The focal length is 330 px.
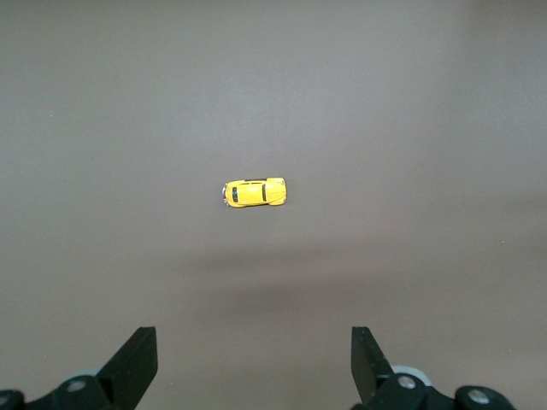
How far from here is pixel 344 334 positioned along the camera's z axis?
632mm

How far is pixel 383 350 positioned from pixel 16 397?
2.124ft

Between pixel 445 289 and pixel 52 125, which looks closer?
pixel 52 125

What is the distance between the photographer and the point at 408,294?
0.62 m

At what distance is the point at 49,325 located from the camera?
61.7 cm

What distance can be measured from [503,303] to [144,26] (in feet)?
2.71

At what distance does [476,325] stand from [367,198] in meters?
0.33

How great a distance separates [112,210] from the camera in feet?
1.94

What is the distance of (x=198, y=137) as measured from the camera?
0.58 meters

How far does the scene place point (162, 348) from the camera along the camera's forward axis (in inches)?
24.70

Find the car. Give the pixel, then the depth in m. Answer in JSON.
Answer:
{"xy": [255, 192], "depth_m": 0.566}

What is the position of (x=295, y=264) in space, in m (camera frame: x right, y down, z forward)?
(0.035, 0.103, 0.612)

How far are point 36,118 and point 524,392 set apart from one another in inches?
41.35

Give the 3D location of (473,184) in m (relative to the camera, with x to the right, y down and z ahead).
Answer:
(0.358, -0.045, 0.599)

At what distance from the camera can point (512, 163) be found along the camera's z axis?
1.953 ft

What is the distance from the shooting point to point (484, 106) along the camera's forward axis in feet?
1.90

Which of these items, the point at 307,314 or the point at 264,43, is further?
the point at 307,314
